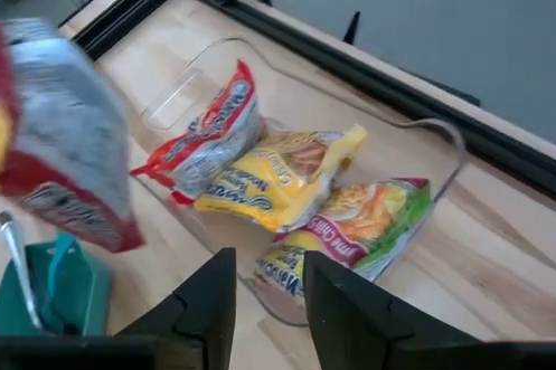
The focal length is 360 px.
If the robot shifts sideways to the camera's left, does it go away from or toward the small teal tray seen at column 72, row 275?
toward
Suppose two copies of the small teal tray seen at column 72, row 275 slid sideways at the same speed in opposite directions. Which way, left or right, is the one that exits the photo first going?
left
